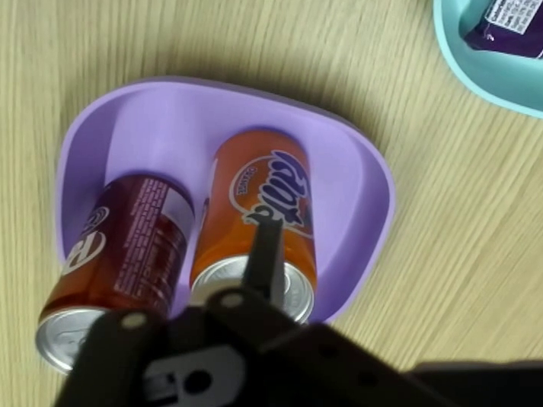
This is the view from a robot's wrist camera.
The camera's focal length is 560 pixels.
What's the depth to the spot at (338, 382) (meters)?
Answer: 0.086
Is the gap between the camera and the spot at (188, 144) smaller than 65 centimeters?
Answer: yes
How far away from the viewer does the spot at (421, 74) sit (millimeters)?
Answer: 296
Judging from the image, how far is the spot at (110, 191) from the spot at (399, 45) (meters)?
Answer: 0.183
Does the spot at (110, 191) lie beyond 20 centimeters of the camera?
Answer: yes
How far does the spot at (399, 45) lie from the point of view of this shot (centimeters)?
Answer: 28.7
